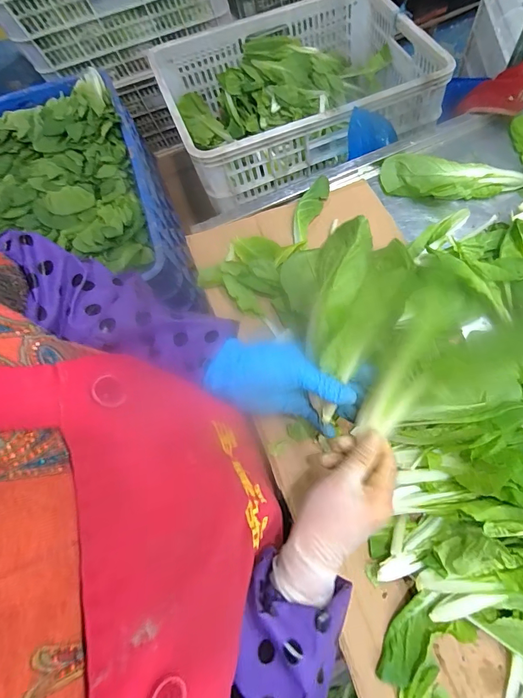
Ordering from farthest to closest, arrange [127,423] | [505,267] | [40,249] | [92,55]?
1. [92,55]
2. [505,267]
3. [40,249]
4. [127,423]

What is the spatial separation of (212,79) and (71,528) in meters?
1.064

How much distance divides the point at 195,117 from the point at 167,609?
1.065 meters

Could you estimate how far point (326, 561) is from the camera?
326mm

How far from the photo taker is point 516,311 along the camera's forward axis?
17.04 inches

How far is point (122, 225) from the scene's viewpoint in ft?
2.539

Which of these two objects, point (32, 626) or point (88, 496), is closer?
point (32, 626)

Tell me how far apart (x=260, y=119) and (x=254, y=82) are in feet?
0.338

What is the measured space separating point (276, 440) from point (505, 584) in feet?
0.813

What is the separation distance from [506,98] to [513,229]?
245 mm

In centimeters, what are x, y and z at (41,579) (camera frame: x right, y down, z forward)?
(-8.5, 8.8, 19.3)

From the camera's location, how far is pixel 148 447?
0.236 m

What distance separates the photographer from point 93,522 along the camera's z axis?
0.208 metres

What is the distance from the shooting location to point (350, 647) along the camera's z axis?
0.405 m

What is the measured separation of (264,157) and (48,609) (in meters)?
0.760

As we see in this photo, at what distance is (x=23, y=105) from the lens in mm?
909

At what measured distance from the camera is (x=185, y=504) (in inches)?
9.29

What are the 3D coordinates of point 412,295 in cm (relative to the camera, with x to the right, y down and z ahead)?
(19.4, -7.3, 45.3)

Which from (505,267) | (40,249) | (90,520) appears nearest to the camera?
(90,520)

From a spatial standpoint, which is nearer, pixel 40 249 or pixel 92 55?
pixel 40 249

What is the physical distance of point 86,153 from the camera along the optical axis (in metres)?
0.824

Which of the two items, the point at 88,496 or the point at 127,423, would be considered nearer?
the point at 88,496

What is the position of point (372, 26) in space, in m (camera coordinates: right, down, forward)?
(0.298, -0.875, 0.854)
